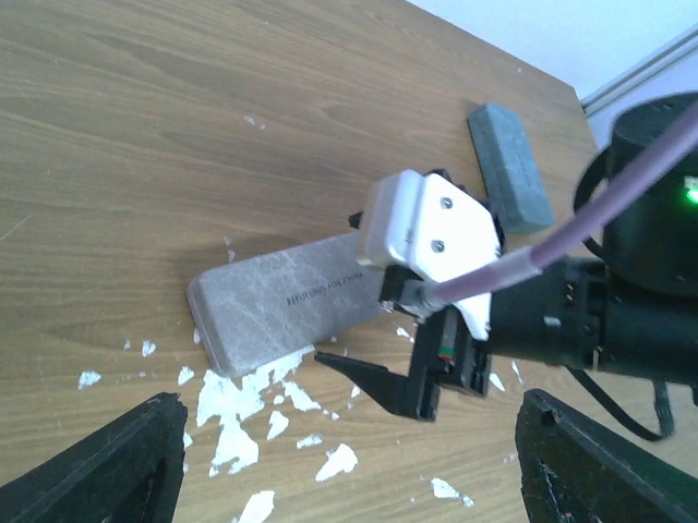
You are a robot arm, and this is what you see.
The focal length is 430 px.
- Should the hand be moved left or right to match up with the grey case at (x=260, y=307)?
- Left
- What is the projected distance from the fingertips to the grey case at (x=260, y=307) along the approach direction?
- 15.6 cm
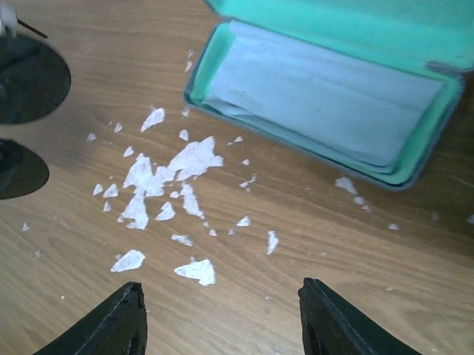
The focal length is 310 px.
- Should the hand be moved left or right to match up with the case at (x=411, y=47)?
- Right
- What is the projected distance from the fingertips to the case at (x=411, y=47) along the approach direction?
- 10.2 cm
